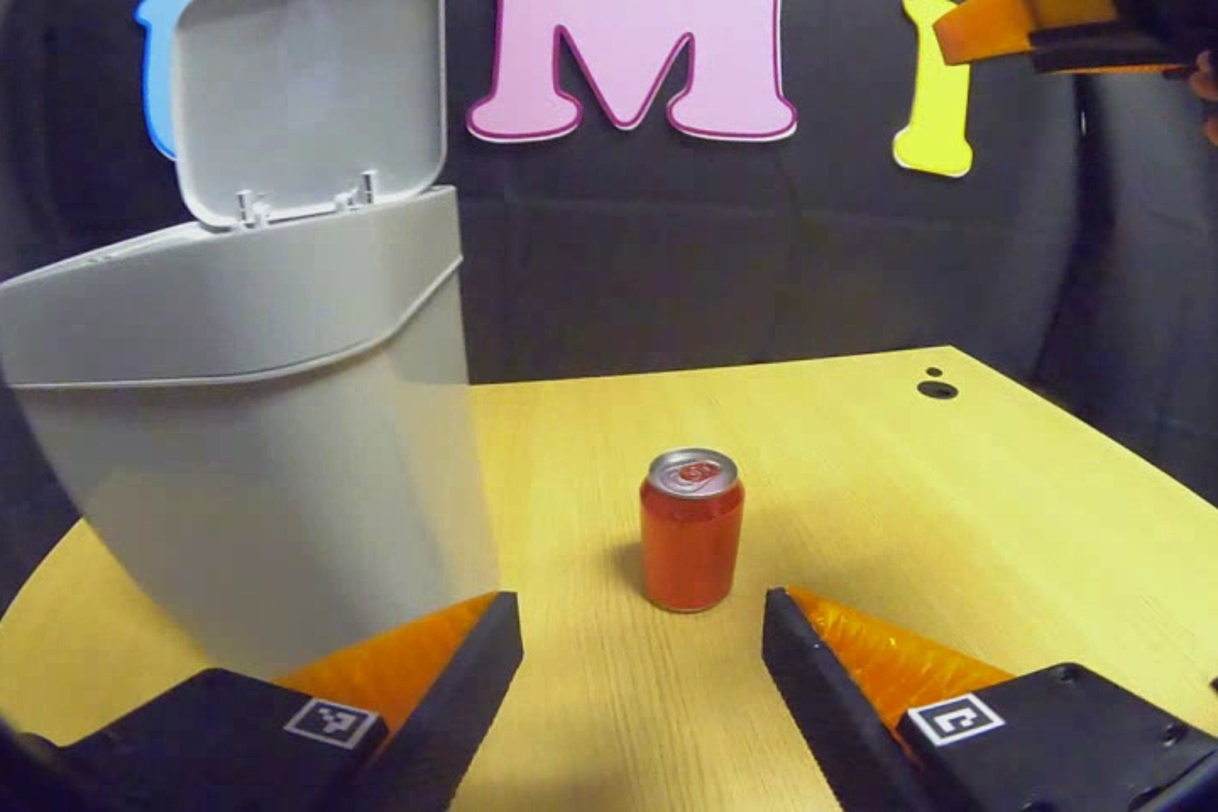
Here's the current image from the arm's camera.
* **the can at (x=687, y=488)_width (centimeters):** 6
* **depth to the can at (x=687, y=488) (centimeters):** 30
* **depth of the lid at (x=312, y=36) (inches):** 9
